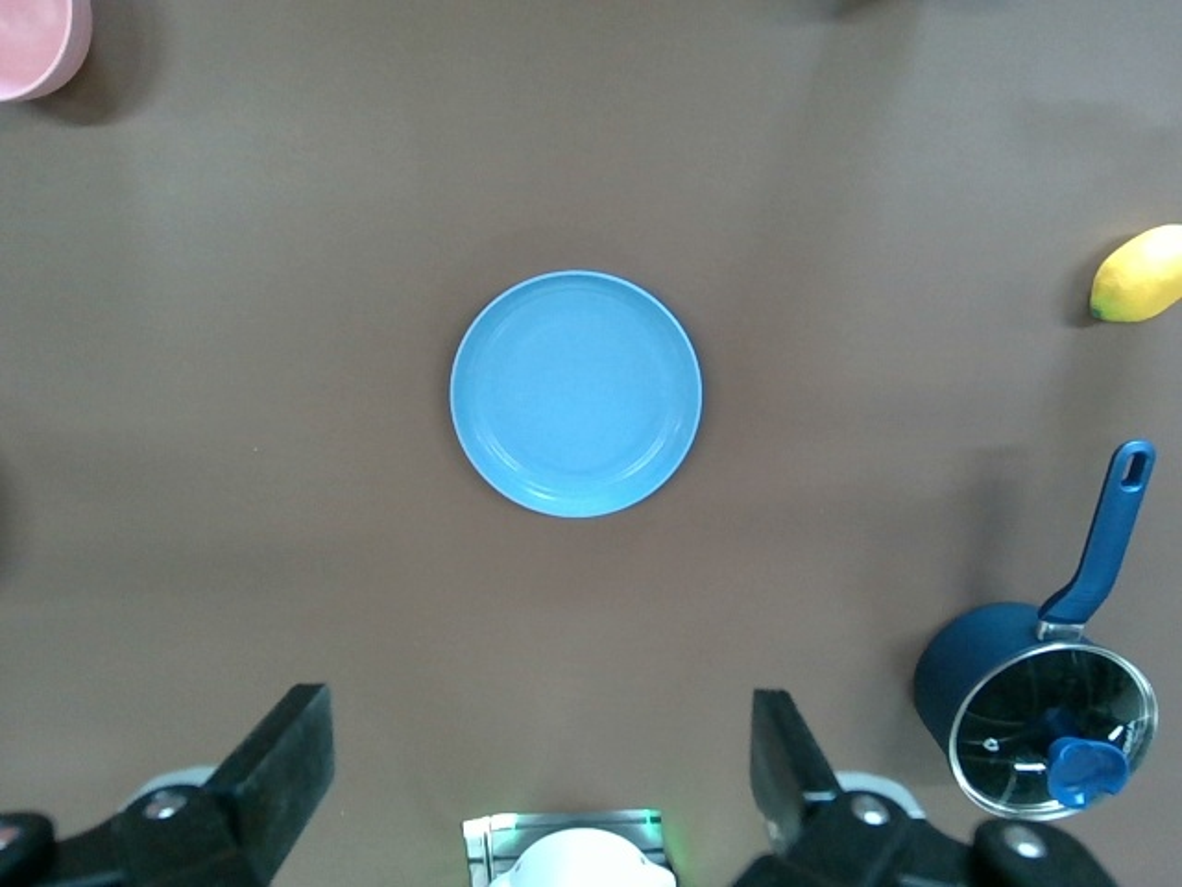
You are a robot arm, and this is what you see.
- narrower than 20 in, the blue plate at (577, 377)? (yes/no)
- yes
